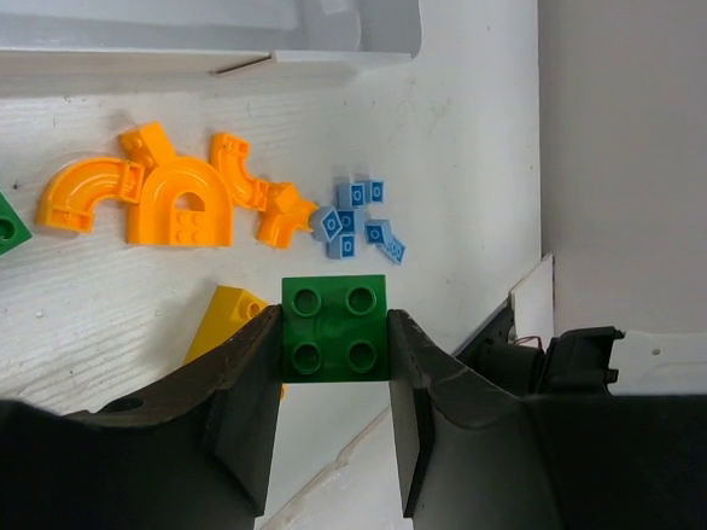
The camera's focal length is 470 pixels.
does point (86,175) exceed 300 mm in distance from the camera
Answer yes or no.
No
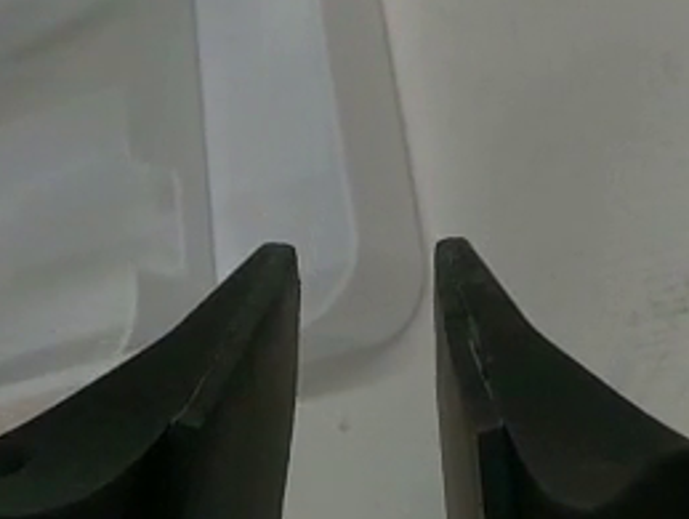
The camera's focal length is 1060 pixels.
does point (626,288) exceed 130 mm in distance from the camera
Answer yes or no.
Yes
